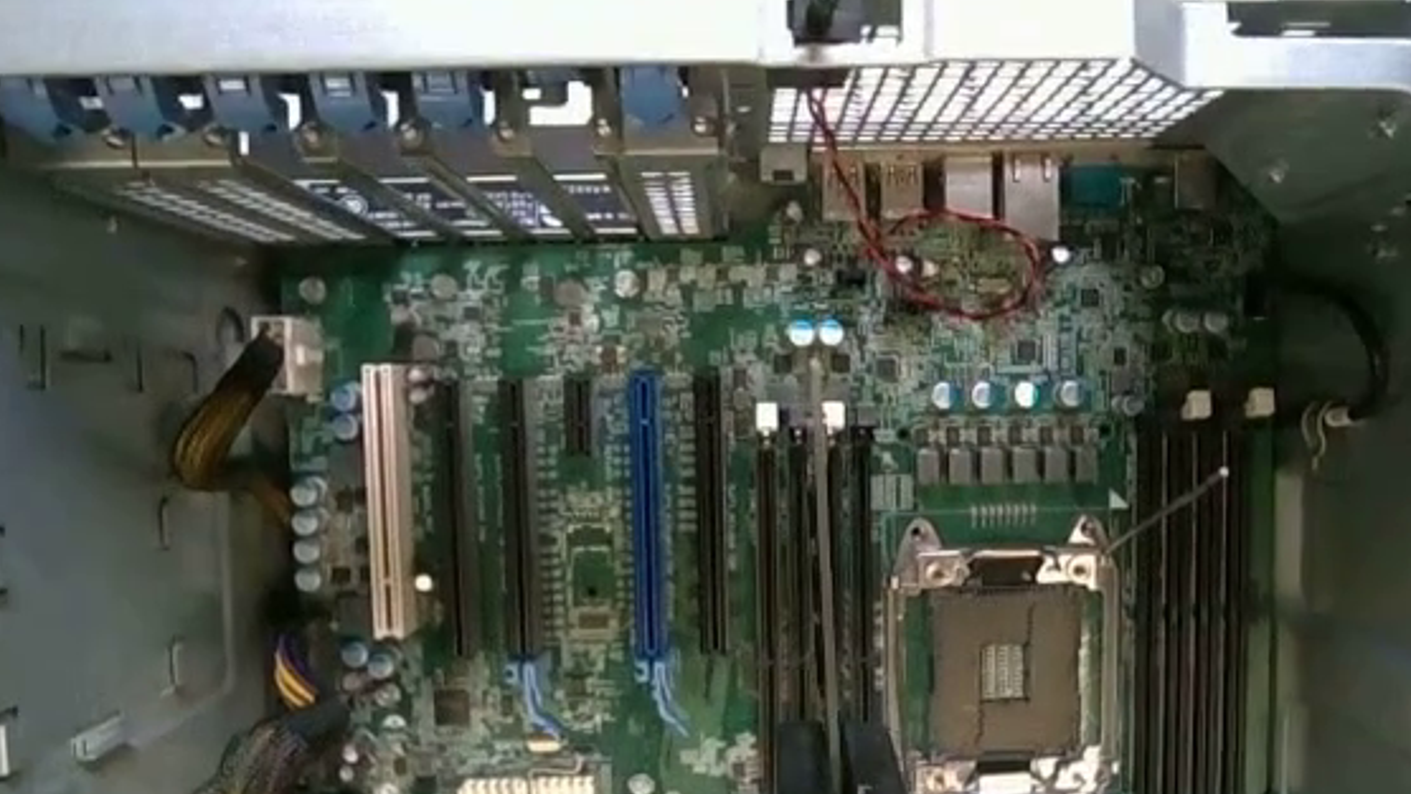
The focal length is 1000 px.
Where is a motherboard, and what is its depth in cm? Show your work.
Pixel: (635, 498)
Edge pixels: (298, 586), (1137, 485)
Size in the image = √((1137 − 298)² + (586 − 485)²) = 845 px
True size ≈ 27.5 cm
Depth = focal length × true size ÷ size in the image = 1000 × 27.5 ÷ 845 = 32.5 cm
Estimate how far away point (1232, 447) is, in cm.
32.7
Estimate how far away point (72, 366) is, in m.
0.230
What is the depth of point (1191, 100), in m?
0.248
